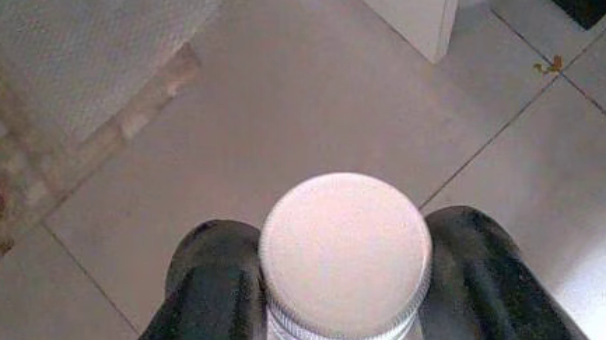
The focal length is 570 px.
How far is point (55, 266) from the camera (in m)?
0.769
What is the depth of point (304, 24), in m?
0.703
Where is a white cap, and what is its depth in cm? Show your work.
Position in the image: (346, 242)
Edges: (261, 265), (430, 265)
Size in pixels = 430 − 261 = 169 px
Physical size ≈ 2.5 cm
Depth = focal length × physical size ÷ size in pixels = 570 × 2.5 ÷ 169 = 8.4 cm
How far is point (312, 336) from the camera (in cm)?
8.3
